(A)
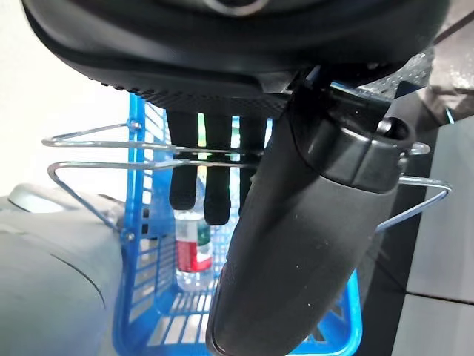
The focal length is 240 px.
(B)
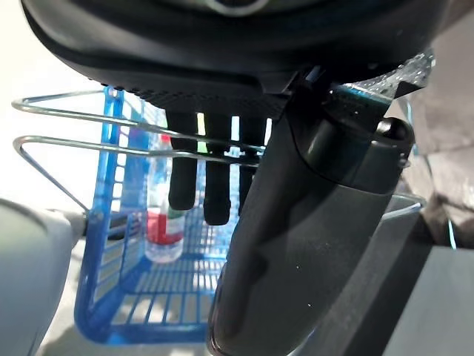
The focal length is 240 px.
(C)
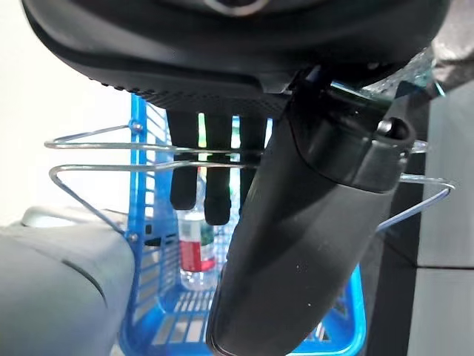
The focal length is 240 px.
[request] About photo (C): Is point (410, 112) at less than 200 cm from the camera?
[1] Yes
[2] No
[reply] 1
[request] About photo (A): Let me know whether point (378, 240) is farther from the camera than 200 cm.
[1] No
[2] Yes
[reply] 1
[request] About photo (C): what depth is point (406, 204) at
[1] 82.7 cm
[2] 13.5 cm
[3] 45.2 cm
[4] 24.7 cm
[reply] 1
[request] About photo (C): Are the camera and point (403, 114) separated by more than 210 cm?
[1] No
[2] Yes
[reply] 1
